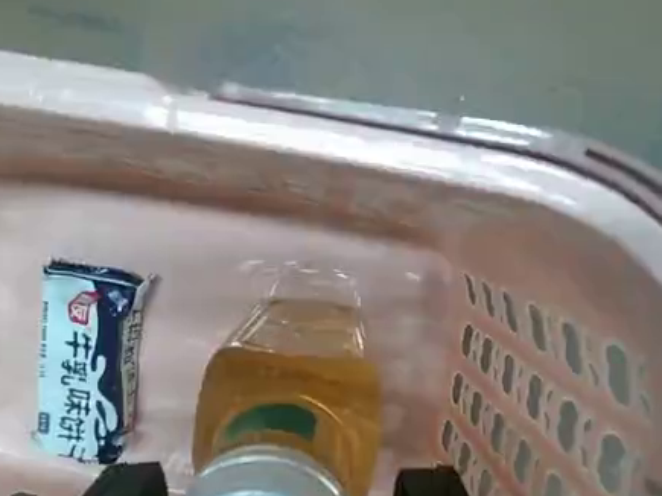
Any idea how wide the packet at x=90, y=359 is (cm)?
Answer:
Looks like 4.2cm.
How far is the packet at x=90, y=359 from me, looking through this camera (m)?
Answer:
The depth is 0.258m.
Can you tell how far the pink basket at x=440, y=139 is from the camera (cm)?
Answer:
10.3cm or so.
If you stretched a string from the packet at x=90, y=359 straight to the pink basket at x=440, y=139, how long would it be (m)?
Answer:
About 0.206m, straight-line.
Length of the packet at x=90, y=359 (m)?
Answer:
0.088m.
